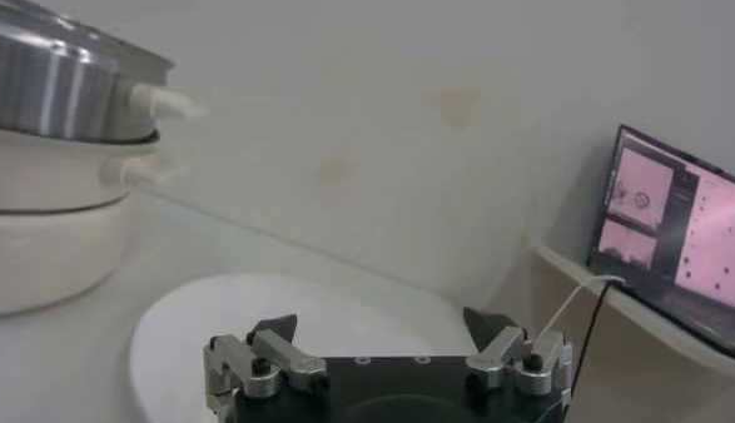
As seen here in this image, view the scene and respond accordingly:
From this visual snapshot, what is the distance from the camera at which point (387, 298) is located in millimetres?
650

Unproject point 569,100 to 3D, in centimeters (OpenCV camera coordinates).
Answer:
(35.4, -19.4, 73.0)

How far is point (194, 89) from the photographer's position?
64.1 centimetres

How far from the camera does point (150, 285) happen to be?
0.425 metres

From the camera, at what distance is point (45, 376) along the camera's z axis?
275mm

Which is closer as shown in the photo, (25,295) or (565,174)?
(25,295)

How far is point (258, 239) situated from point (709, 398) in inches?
37.82

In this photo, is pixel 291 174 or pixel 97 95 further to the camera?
pixel 291 174

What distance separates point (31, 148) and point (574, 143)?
77.0 centimetres

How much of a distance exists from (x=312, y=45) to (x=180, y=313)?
1.497 ft

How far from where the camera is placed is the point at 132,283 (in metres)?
0.415

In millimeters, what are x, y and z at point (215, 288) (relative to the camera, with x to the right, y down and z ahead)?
(-158, 80, 426)

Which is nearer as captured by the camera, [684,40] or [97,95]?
[97,95]

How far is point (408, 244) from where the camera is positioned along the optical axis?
74.6 centimetres

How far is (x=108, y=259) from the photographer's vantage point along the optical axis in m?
0.380

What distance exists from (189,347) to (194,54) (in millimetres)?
475

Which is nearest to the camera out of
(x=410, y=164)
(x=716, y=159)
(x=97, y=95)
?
(x=97, y=95)

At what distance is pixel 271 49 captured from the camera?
2.111 feet

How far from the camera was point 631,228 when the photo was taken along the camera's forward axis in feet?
2.325

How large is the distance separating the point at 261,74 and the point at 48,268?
43.1cm

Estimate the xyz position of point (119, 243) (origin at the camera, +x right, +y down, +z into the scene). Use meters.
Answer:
(-0.240, 0.031, 0.394)

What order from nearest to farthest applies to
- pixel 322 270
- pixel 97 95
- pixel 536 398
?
pixel 536 398
pixel 97 95
pixel 322 270

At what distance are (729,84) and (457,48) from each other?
1.727 feet
